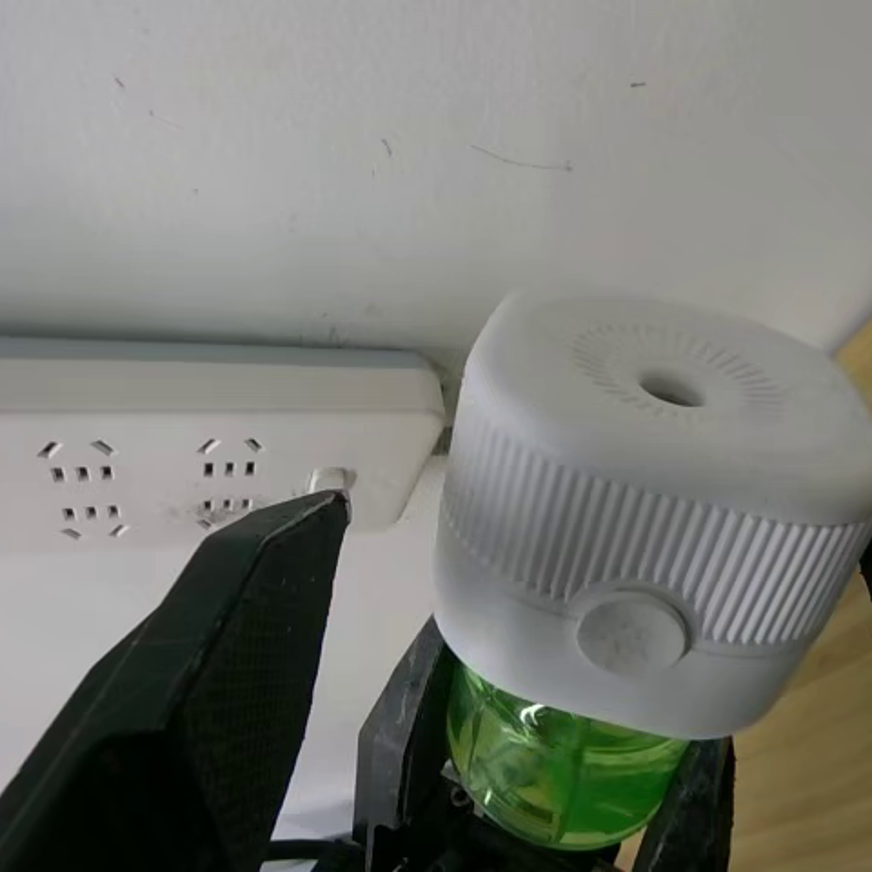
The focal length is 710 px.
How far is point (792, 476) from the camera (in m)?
0.08
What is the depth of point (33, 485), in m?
0.22
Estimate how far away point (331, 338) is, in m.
0.24
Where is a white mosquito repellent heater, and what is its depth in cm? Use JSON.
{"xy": [660, 491], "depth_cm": 7.6}
